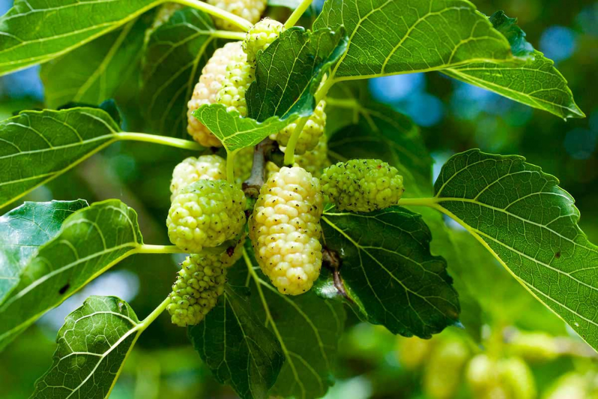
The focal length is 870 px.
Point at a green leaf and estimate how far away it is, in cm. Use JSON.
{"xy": [523, 84], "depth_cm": 17.5}
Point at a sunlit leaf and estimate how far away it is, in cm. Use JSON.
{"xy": [392, 270], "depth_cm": 18.9}
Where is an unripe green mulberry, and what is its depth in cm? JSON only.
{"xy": [289, 230], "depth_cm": 16.6}
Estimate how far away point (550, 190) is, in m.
0.173
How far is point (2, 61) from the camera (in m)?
0.181
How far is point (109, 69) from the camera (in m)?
0.250
